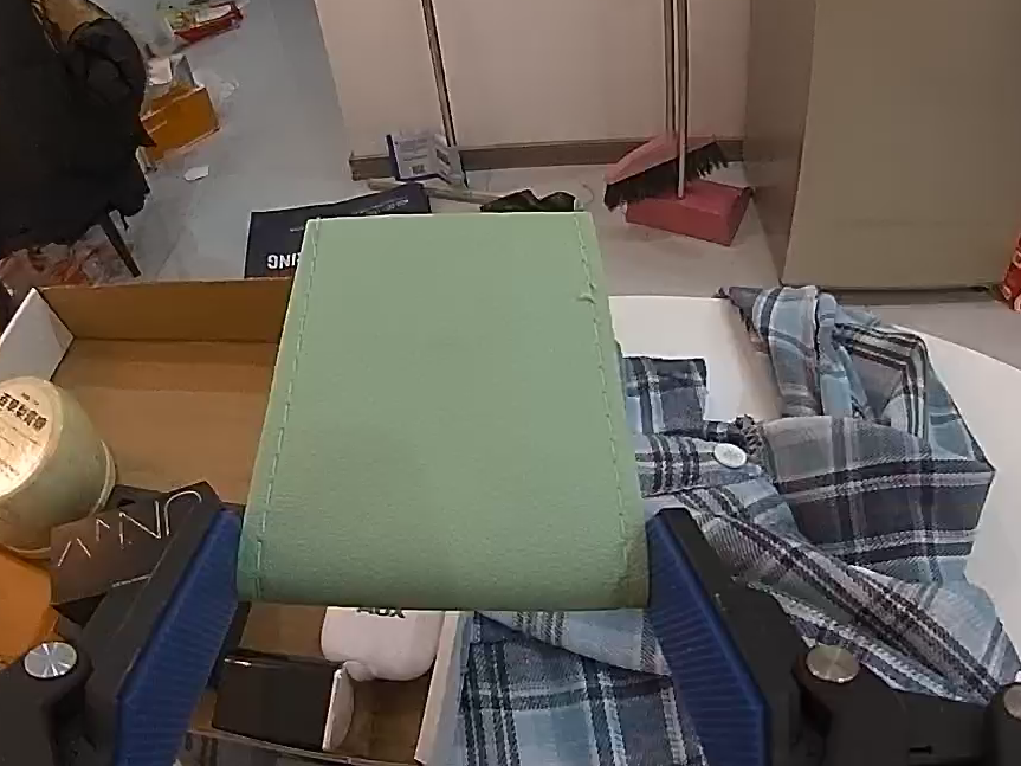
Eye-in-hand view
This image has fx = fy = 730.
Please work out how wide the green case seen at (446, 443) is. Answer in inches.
2.7 in.

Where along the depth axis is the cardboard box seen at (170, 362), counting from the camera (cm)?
33.9 cm.

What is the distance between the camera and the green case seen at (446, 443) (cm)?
13.1 cm.

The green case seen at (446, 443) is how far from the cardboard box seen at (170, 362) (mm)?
245 mm.

